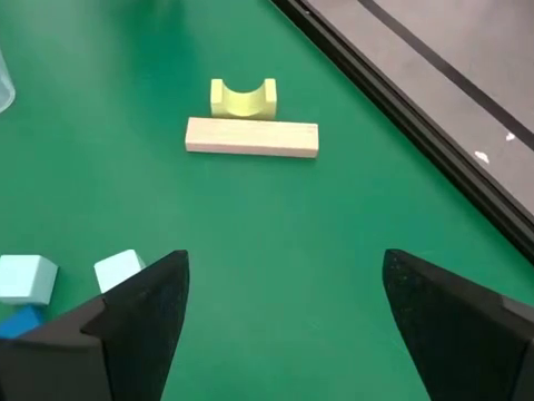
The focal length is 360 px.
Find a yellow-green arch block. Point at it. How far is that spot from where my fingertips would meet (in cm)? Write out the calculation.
Where the fingertips would meet: pixel (284, 263), depth ≈ 10.9 cm
Yellow-green arch block: pixel (243, 97), depth ≈ 34.5 cm
Forward = object depth − fingertip depth = 34.5 − 10.9 = 23.6 cm
Right of the fingertips ≈ -1.7 cm
Down from the fingertips ≈ -12.0 cm
Total distance = √(forward² + right² + down²) = √(23.6² + (-1.7)² + (-12.0)²) = 26.5 cm
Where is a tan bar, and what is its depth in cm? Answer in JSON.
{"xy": [253, 136], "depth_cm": 32.6}
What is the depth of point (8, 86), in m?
0.347
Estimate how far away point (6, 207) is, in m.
0.303
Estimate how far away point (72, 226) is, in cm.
29.6
